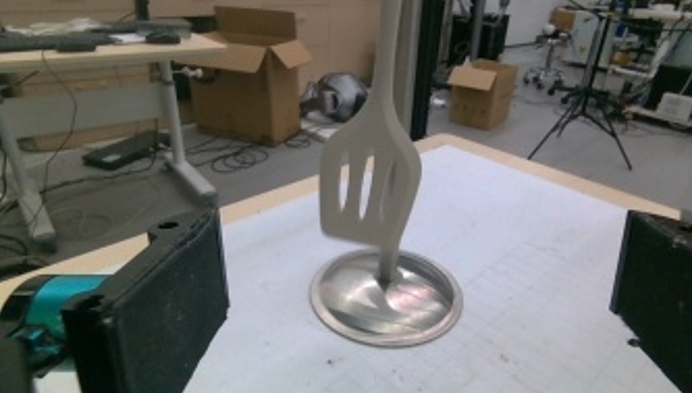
Camera-to-spot at column 285, row 98 range? [m]
Answer:
2.47 m
How far is the spot at column 568, row 121 from where the picture was taken? [m]
Answer:
2.82 m
When you look at this picture and think about how far things are from the camera, which would you say is nearer, the spot at column 73, row 192 or the spot at column 327, row 275?
Answer:
the spot at column 327, row 275
Which sits further from the lens, the spot at column 597, row 236 or the spot at column 44, row 119?
Answer:
the spot at column 44, row 119
What's the depth of the spot at column 562, row 57 in this frame? [m]
Answer:
4.59 m
Please give distance of the spot at column 597, row 236 from the spot at column 73, row 192. [m]
Answer:
2.01 m
